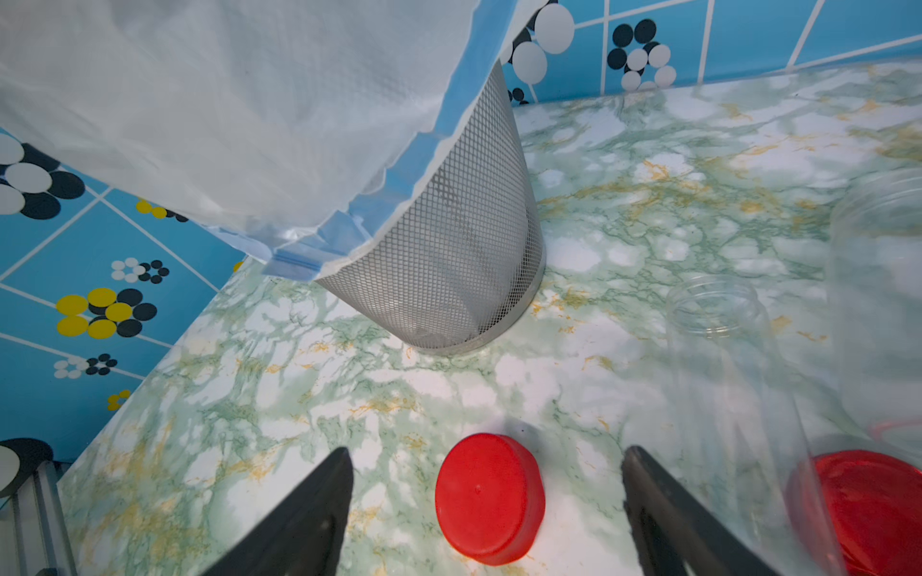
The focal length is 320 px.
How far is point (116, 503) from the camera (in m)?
0.356
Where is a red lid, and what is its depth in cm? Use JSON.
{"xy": [489, 498], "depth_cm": 20.0}
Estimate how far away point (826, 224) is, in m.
0.249
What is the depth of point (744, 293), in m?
0.243
